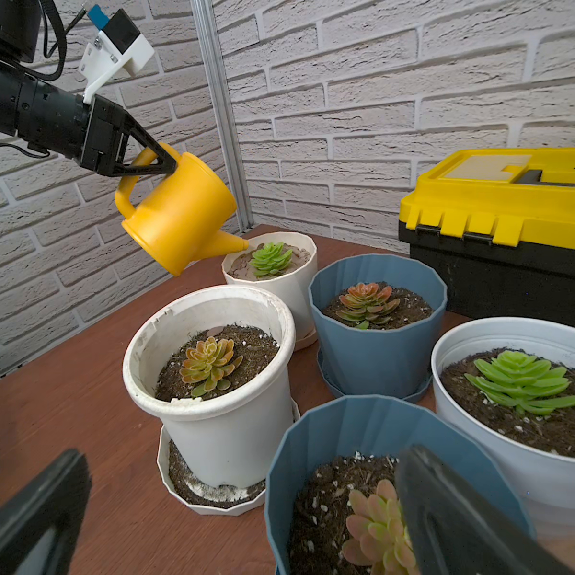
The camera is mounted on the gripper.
Along the tool axis, the blue pot at pixel (377, 360) sits beyond the tool tip by 18.8cm.
The left/right gap between the gripper fingers and the blue pot at pixel (377, 360) measures 12.7cm to the right.
The side-to-side move that centers the gripper on the small green succulent at pixel (521, 376) is 20.4cm to the right.
